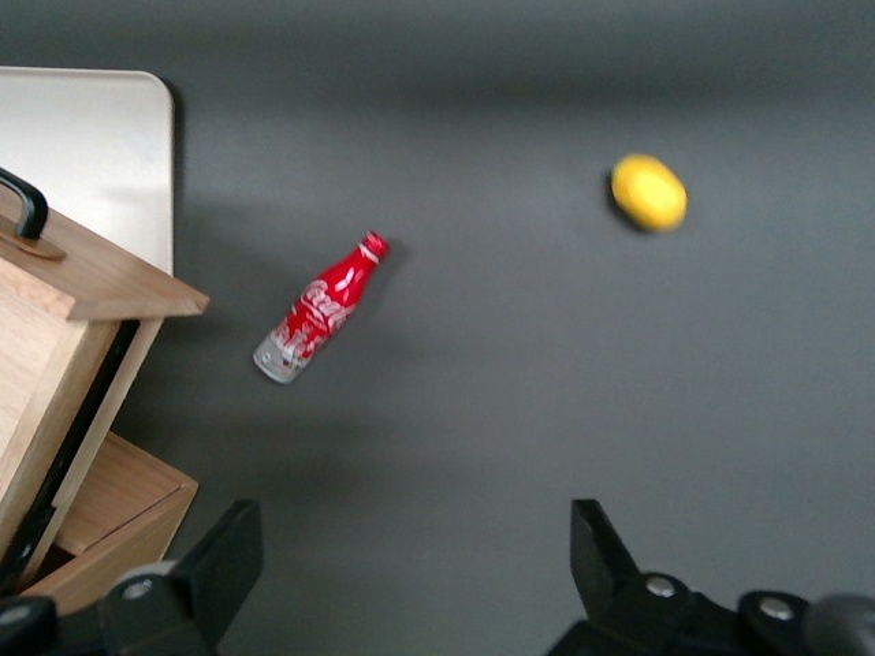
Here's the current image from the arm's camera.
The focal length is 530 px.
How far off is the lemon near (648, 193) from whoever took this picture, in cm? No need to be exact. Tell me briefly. Seen from the camera, the lemon near (648, 193) lies at a depth of 52 cm.
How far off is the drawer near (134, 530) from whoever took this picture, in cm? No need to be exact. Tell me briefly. Seen from the camera, the drawer near (134, 530) lies at a depth of 53 cm.
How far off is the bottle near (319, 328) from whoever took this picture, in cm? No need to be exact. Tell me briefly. Seen from the camera, the bottle near (319, 328) lies at a depth of 56 cm.
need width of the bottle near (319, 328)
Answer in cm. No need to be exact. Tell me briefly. The bottle near (319, 328) has a width of 5 cm.
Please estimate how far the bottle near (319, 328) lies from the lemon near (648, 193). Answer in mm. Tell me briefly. Taking depth into account, the bottle near (319, 328) and the lemon near (648, 193) are 366 mm apart.
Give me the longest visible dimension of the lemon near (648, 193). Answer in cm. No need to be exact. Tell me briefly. Tip to tip, the lemon near (648, 193) measures about 9 cm.
